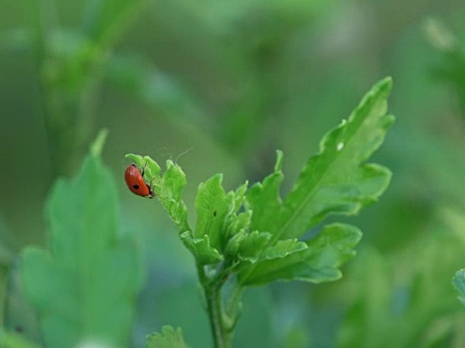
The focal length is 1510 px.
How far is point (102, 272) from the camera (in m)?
0.20
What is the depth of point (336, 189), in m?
0.22
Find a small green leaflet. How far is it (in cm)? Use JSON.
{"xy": [322, 196], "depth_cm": 21.6}
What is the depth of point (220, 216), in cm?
21.0
